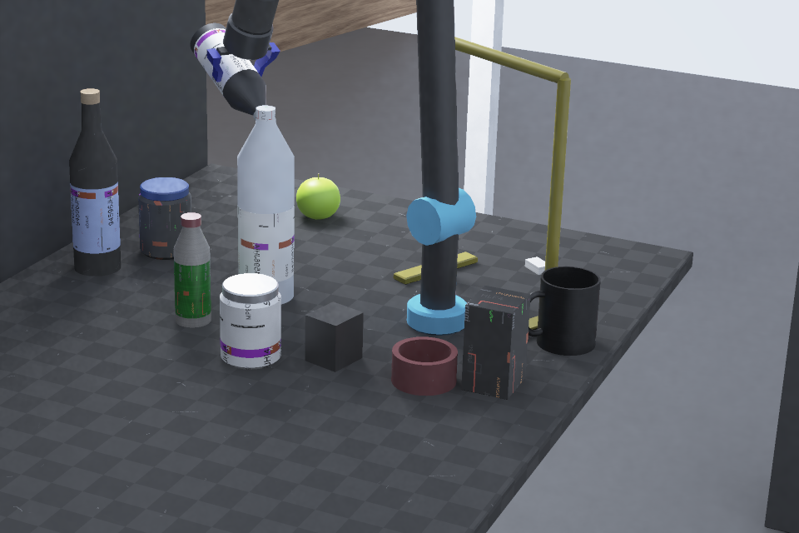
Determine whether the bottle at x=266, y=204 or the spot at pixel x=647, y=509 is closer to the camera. The bottle at x=266, y=204.
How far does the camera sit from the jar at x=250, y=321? About 2.4 metres from the camera.
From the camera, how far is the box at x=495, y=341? Close to 2.3 metres.
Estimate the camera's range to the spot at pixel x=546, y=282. Somewhere near 2.5 metres.
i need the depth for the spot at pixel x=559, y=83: About 2.4 metres from the camera.
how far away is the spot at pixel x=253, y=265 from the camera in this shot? Approximately 2.6 metres.
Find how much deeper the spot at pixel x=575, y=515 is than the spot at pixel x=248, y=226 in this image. The gap is 1.1 metres.
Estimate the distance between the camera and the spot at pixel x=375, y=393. Close to 2.4 metres.
